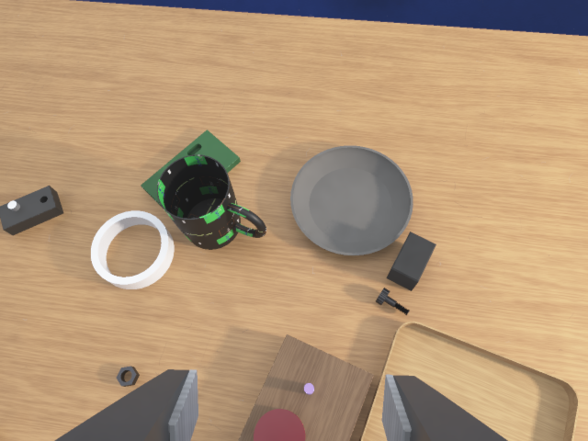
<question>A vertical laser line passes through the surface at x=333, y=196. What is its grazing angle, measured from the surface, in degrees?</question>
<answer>90°.</answer>
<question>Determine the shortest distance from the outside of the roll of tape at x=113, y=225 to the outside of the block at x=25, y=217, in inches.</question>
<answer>3 inches.</answer>
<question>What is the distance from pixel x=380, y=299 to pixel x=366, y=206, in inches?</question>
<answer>5 inches.</answer>
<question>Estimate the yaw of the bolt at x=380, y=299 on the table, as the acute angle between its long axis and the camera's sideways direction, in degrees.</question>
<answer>35°.</answer>
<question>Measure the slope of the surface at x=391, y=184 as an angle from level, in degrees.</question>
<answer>32°.</answer>
